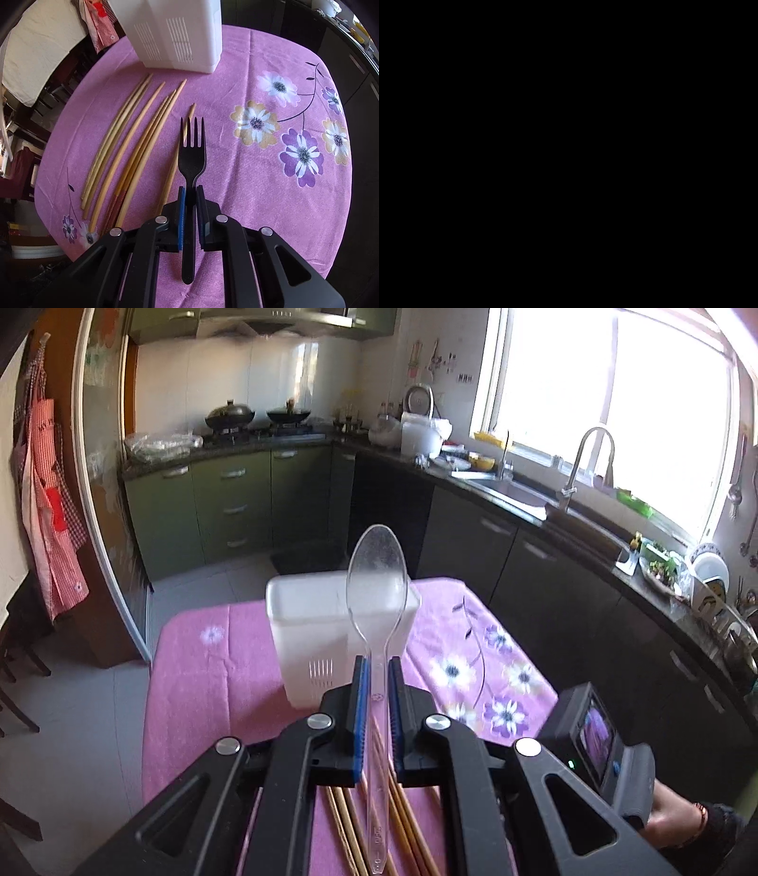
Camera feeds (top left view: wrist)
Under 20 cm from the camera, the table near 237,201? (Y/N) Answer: Y.
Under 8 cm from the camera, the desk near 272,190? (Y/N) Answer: N.
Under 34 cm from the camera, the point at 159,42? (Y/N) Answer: Y.
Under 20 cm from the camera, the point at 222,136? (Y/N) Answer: Y.
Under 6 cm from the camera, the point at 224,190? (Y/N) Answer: N.
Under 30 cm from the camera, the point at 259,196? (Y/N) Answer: Y.
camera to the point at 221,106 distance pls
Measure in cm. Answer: Roughly 17 cm.
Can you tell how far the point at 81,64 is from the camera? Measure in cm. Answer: Roughly 116 cm.
